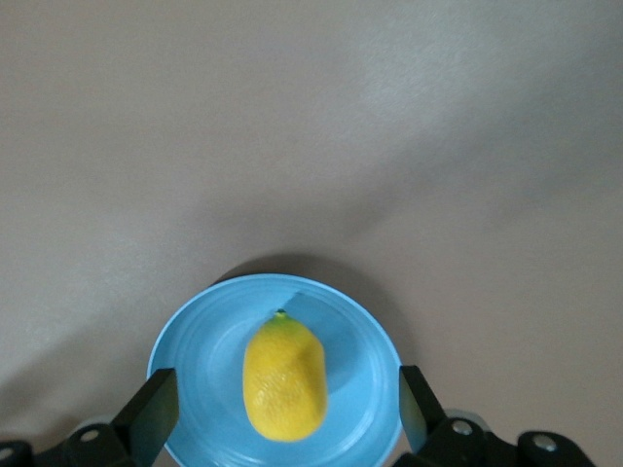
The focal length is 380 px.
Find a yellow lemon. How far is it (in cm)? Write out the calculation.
Pixel: (284, 379)
Edges: (285, 311), (285, 441)
Apparent span = 441 − 311 = 130 px
Actual span ≈ 8.6 cm
Depth = focal length × actual span ÷ apparent span = 380 × 8.6 ÷ 130 = 25.1 cm
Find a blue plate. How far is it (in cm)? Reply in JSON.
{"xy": [195, 370], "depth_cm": 29.9}
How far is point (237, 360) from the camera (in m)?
0.298
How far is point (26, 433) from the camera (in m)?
0.333
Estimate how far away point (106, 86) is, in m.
0.273
